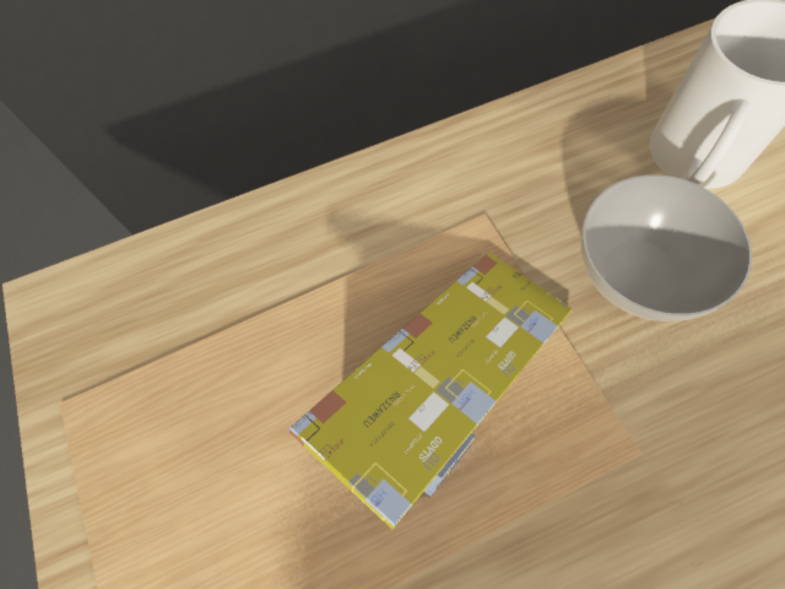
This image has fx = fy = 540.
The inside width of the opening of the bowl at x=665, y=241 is 109 millimeters.
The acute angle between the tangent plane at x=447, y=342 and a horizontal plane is 22°.
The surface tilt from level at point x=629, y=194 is 72°.
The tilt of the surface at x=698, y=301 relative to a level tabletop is 55°.
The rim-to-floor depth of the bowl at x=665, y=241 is 49 millimeters.
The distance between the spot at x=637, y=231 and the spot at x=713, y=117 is 95 millimeters.
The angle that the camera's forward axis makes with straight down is 24°.
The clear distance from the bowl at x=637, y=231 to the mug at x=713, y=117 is 7 millimeters.
